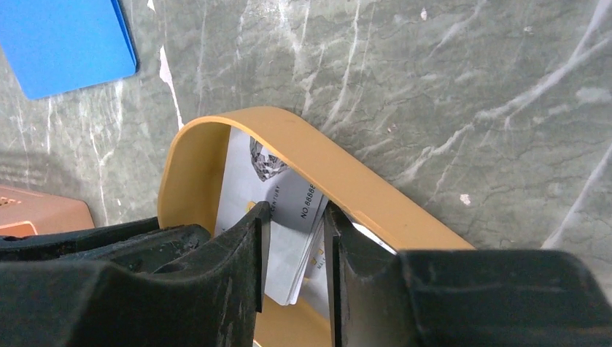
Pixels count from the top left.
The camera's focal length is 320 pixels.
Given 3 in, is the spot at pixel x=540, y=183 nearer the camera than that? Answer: No
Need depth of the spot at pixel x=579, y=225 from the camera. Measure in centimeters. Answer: 11.4
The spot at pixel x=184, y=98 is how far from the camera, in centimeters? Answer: 19.1
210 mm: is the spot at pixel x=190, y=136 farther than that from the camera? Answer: No
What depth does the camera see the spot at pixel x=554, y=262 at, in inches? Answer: 1.3
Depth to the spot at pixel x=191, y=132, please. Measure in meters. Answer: 0.144
